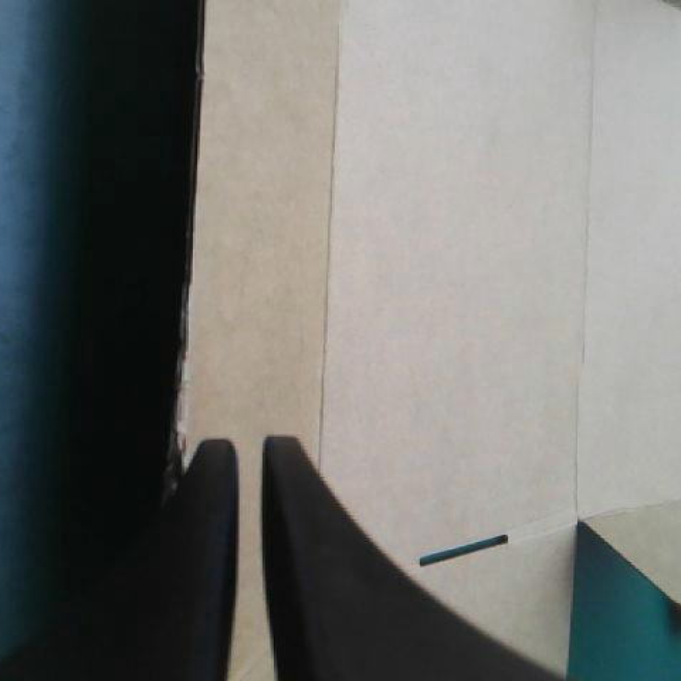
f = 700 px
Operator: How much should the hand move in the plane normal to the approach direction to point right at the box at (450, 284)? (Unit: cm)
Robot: 8.6 cm right, then 2.5 cm down
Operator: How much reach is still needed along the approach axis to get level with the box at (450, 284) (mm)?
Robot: roughly 179 mm
